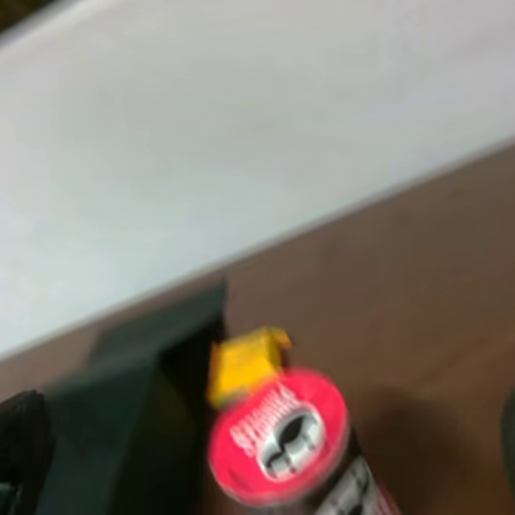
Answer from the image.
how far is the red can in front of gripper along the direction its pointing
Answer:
74 millimeters
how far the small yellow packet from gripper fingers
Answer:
317 millimeters
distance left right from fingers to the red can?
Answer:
right: 8 millimeters
